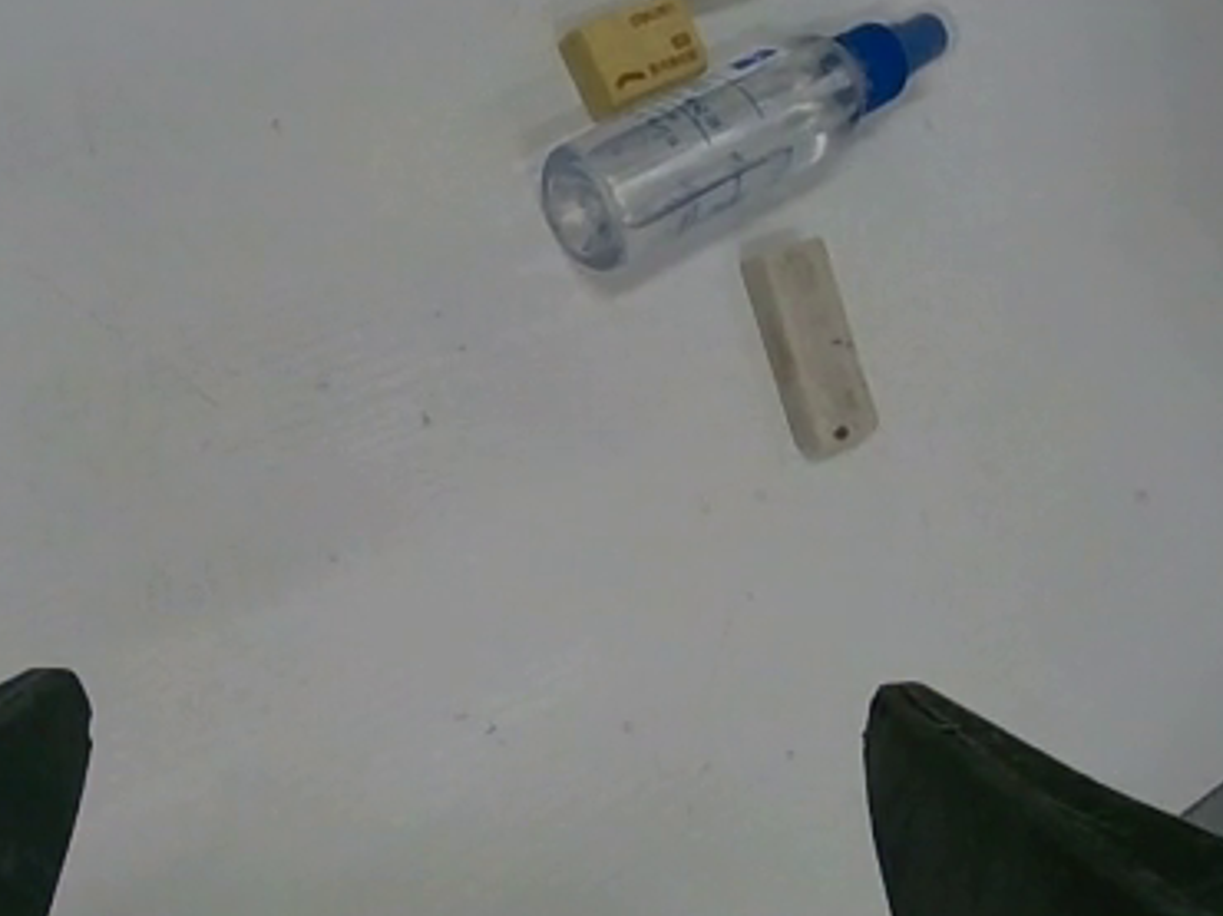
A grasp on the beige eraser near [788, 279] requires a jaw opening of about 22 millimetres.
Along its longest axis, the beige eraser near [788, 279] measures 55 millimetres.
The estimated depth of the beige eraser near [788, 279] from the camera is 334 millimetres.
The picture puts the yellowish eraser near [642, 47] at a depth of 320 millimetres.
